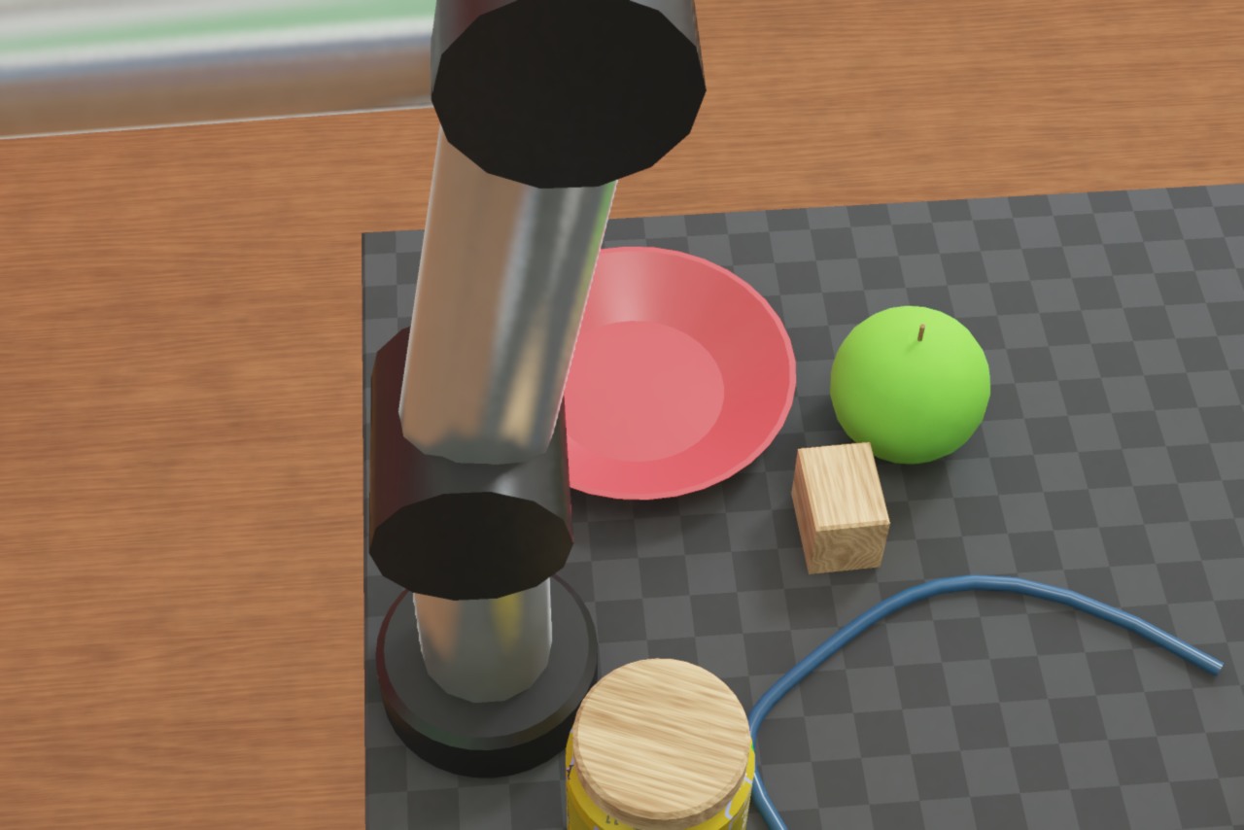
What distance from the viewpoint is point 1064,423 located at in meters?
0.950

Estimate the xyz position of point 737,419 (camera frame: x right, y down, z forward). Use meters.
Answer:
(0.057, 0.002, 0.938)

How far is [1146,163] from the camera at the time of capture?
227.9 centimetres

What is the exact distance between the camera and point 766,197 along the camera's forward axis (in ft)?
7.345

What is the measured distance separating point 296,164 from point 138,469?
458 mm

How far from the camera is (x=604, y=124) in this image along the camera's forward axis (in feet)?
1.719

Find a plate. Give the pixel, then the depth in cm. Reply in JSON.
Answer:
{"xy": [672, 376], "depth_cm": 95.9}

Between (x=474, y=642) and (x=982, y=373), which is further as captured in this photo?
(x=982, y=373)

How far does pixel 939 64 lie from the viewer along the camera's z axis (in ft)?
7.793

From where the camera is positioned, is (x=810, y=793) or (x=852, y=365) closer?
(x=810, y=793)

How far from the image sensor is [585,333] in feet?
3.199

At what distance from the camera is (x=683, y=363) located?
0.965 metres

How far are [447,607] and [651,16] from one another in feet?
1.075

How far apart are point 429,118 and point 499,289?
175.4 centimetres

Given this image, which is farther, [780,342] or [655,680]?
[780,342]

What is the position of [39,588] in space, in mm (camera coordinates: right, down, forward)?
(-586, 174, 1913)

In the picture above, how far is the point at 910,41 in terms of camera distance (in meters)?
2.400

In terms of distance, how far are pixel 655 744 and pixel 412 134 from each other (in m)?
1.661
